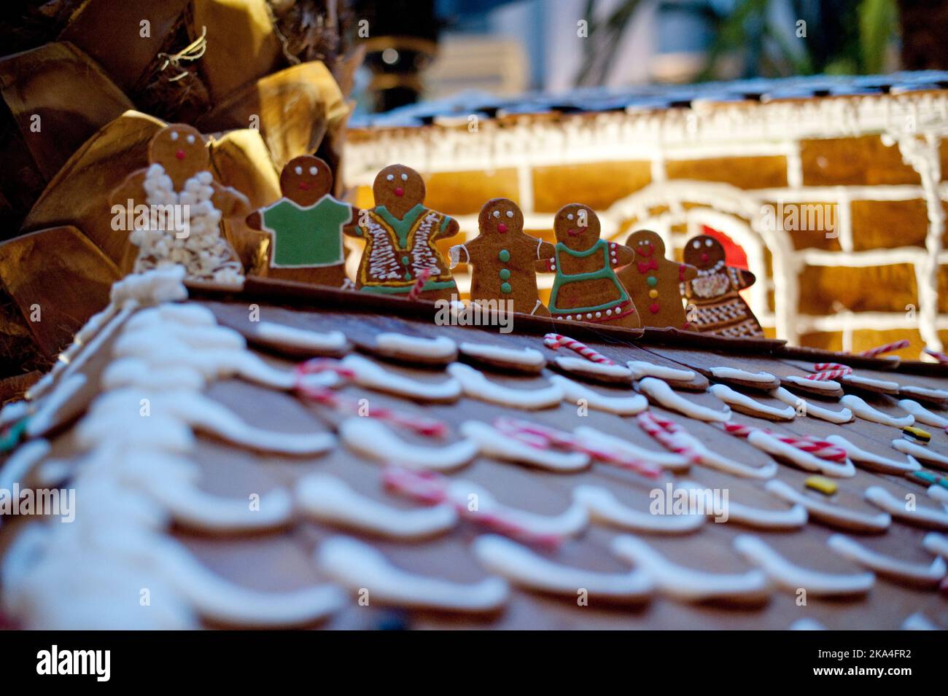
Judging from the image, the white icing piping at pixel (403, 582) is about 11.4 cm long.
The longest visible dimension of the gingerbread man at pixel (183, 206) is 13.0 cm.
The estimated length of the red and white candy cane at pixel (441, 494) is 12.1 cm.
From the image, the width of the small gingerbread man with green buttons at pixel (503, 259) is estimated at 10.3 cm.
